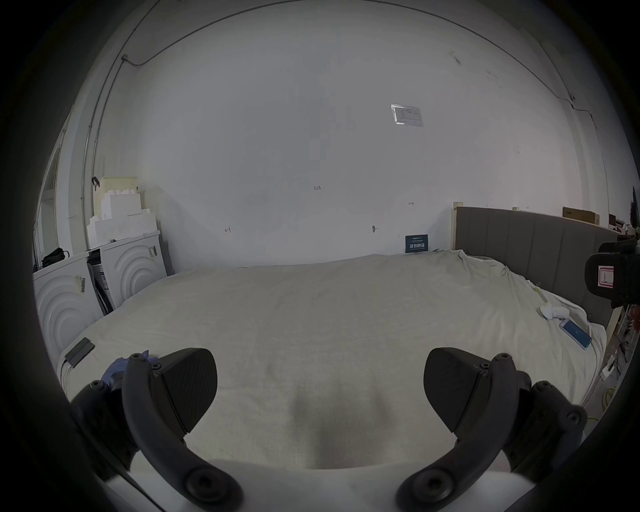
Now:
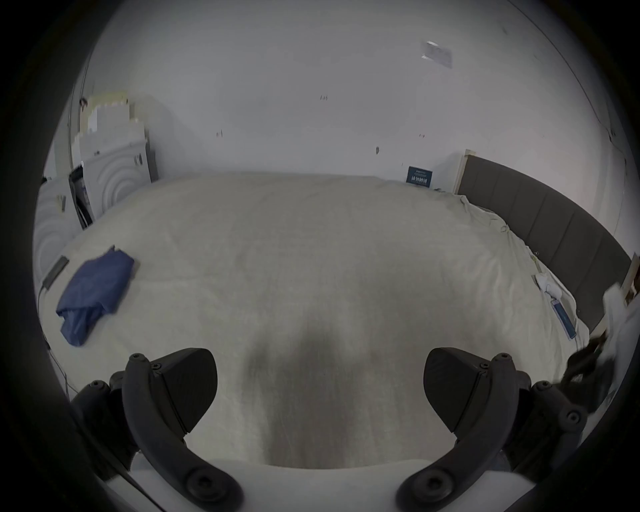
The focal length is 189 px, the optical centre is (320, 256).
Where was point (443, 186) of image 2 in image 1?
[440, 245]
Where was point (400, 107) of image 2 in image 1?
[386, 182]
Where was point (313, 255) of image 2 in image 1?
[332, 358]
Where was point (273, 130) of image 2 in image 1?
[277, 225]
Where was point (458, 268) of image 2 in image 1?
[461, 337]
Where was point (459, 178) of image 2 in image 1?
[453, 233]
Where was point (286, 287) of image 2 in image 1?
[314, 391]
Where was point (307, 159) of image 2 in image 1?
[312, 249]
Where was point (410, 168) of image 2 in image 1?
[407, 237]
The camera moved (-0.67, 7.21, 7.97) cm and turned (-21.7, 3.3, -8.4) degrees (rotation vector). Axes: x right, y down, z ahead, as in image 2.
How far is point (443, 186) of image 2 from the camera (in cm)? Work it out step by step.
Match in image 1: (440, 245)
Lens distortion: too large to triangulate
Depth by eye ≈ 105.9 cm
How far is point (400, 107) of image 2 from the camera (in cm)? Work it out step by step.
Match in image 1: (386, 182)
Lens distortion: too large to triangulate
Depth by eye ≈ 80.5 cm
